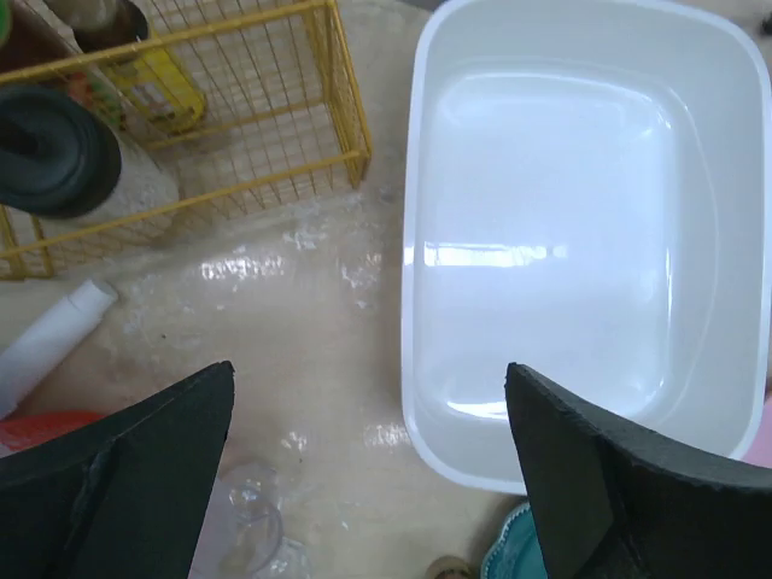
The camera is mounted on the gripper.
How far does the arm still need to advance before the fingertips are even with the bottle at (x=151, y=77)? approx. 18.6 cm
Before grasping the bottle at (x=151, y=77), does the gripper need to go left? Answer yes or no. yes
